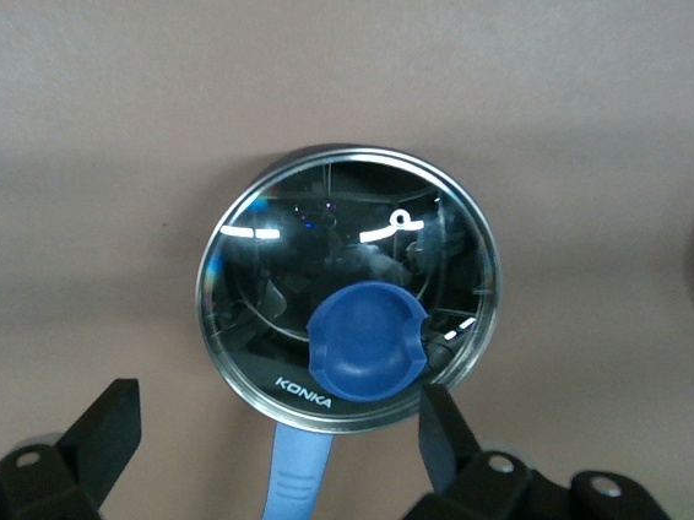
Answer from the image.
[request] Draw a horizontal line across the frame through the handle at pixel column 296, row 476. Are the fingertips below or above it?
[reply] The fingertips appear above the handle at pixel column 296, row 476 in the frame.
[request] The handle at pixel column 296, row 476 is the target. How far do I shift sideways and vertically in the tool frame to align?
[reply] Right 1 millimeter, down 101 millimeters.
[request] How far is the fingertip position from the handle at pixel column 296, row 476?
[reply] Approx. 157 millimeters.
